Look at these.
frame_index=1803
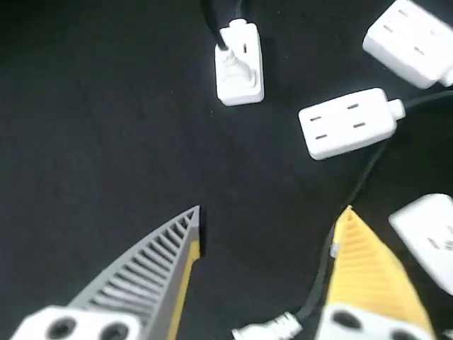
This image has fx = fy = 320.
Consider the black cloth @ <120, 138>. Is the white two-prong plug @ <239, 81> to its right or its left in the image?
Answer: right
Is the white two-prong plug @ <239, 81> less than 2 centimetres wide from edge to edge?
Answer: no
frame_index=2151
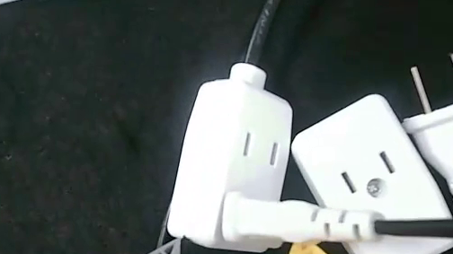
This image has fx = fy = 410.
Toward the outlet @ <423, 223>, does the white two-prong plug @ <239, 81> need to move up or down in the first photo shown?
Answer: down
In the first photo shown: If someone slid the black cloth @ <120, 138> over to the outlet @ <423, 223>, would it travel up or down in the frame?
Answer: down
